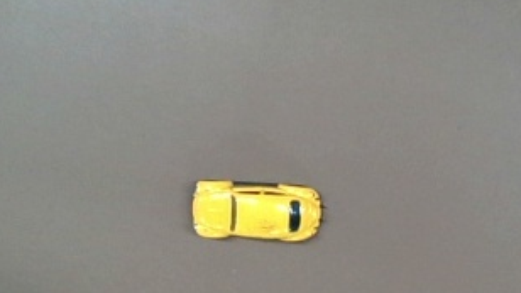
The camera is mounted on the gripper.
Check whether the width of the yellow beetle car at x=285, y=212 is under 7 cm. yes
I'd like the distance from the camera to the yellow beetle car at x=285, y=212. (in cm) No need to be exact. 52 cm
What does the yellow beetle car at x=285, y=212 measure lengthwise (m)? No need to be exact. 0.10 m
